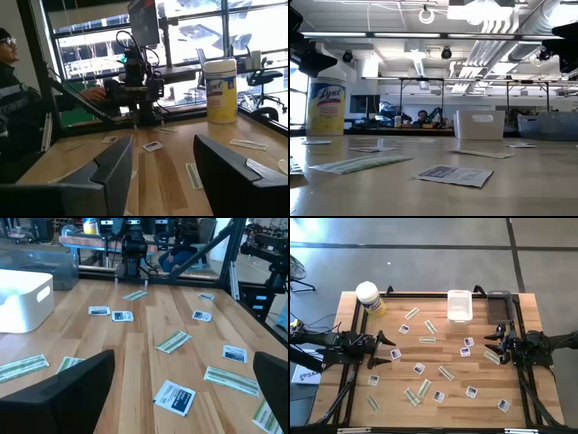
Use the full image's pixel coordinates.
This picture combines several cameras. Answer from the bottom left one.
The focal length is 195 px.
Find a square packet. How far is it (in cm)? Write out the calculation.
Pixel: (175, 397)
Opposite edges: (158, 390), (191, 404)
Span in pixels = √((191 − 158)² + (404 − 390)²) = 36 px
Real span ≈ 5.2 cm
Depth = focal length × real span / span in pixels = 195 × 5.2 / 36 = 28.2 cm
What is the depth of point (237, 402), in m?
0.288
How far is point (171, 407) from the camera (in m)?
0.267
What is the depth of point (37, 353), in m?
0.327
